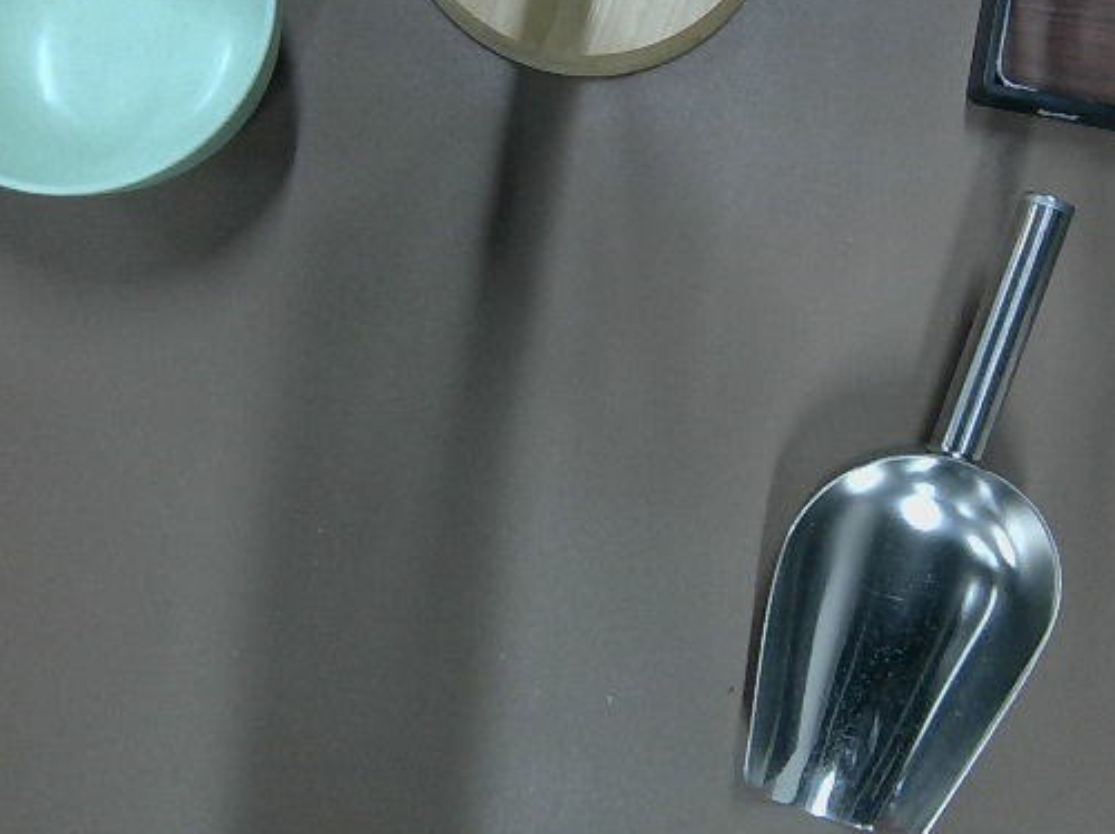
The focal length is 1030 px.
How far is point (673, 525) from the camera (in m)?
0.390
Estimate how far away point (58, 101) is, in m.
0.380
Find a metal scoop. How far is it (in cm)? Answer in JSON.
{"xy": [913, 603], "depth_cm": 36.4}
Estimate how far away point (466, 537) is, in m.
0.387
